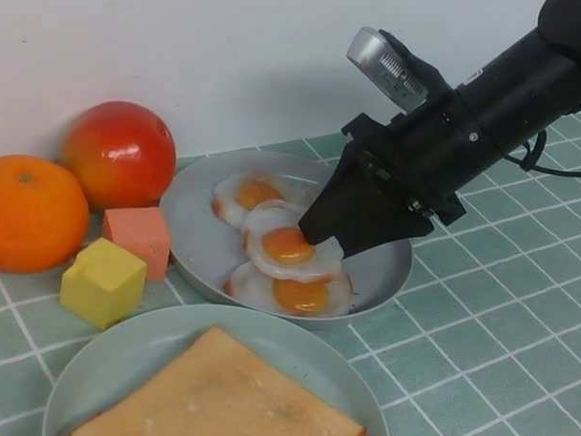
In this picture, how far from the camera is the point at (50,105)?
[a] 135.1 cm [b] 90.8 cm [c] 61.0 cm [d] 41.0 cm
[c] 61.0 cm
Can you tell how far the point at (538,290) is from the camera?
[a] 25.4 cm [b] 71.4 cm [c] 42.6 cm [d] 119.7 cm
[b] 71.4 cm
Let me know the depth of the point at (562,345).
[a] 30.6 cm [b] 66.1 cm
[b] 66.1 cm
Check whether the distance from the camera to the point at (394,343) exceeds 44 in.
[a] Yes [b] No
[b] No
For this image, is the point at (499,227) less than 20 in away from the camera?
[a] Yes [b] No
[b] No
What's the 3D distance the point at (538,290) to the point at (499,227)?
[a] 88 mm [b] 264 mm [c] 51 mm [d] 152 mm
[a] 88 mm
